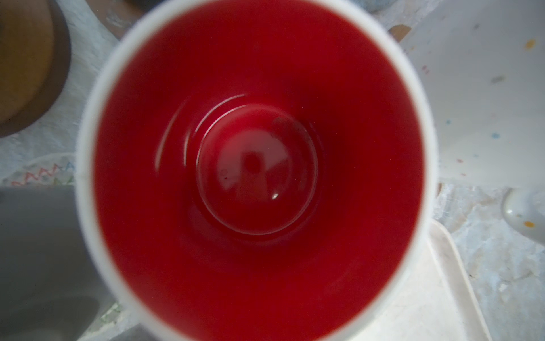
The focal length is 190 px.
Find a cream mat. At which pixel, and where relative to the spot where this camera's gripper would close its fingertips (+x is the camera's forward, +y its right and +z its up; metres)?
[41, 171], offset (0.020, -0.134, 0.053)

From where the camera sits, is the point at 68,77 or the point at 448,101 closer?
the point at 448,101

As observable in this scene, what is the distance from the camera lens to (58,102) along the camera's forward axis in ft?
0.397

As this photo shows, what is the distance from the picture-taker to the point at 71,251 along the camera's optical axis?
80 millimetres

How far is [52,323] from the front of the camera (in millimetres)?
71

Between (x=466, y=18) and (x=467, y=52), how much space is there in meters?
0.011

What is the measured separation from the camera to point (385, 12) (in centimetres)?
14.6

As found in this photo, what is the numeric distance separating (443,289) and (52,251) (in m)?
0.234

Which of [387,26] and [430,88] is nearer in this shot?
[430,88]

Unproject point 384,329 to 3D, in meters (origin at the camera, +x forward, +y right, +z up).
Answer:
(0.140, 0.086, -0.106)

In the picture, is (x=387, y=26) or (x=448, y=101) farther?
(x=387, y=26)

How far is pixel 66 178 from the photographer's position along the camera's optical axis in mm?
115

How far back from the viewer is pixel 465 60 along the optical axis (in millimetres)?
64

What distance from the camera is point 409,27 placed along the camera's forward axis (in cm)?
14.0

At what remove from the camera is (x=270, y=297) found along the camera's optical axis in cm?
6.5

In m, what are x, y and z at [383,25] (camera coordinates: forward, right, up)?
(0.146, 0.088, 0.107)

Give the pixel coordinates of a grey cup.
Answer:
(35,251)

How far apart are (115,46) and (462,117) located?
18.9 centimetres

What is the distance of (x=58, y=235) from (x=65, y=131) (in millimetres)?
79
